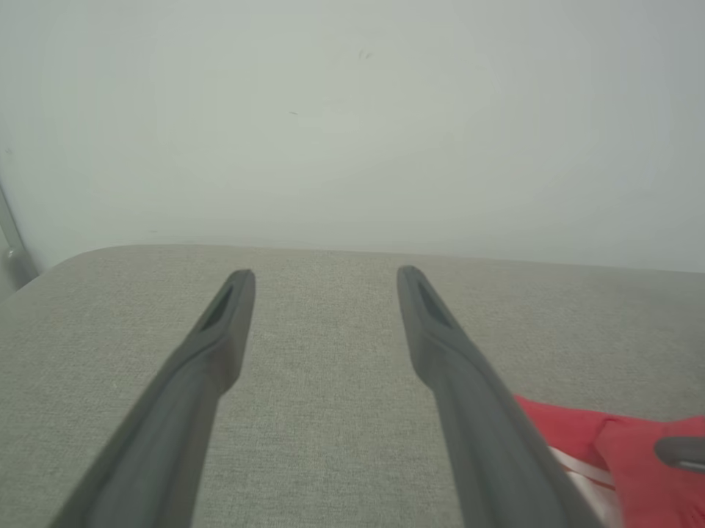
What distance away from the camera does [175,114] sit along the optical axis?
579 mm

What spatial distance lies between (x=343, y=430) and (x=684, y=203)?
0.788 meters

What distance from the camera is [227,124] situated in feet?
1.930

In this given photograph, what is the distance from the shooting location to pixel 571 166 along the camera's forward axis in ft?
2.062

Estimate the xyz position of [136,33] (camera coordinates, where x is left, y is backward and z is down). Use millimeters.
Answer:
(333, -519, -356)

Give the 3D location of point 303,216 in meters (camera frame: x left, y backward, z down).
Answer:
(0.092, -0.668, -0.090)

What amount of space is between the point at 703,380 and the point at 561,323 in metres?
0.122

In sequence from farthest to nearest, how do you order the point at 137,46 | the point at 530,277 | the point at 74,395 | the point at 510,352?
the point at 137,46, the point at 530,277, the point at 510,352, the point at 74,395

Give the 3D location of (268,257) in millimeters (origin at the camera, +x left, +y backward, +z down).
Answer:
(113, -479, -9)

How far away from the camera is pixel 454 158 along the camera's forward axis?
0.619 m

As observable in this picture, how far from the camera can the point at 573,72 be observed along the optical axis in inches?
21.92

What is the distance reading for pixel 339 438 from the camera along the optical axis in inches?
9.82

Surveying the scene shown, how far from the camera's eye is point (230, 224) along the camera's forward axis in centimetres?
67.9

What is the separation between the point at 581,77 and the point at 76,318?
762 millimetres

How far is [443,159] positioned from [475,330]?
362 mm

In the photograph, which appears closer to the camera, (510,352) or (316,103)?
(510,352)

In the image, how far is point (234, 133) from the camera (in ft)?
1.954

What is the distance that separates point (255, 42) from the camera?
531 mm

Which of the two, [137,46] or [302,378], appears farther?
[137,46]

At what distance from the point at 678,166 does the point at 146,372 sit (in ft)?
2.843

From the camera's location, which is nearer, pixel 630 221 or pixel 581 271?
pixel 581 271

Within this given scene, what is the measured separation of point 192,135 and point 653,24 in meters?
0.757

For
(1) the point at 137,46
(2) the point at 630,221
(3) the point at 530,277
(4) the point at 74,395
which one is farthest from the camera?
(2) the point at 630,221
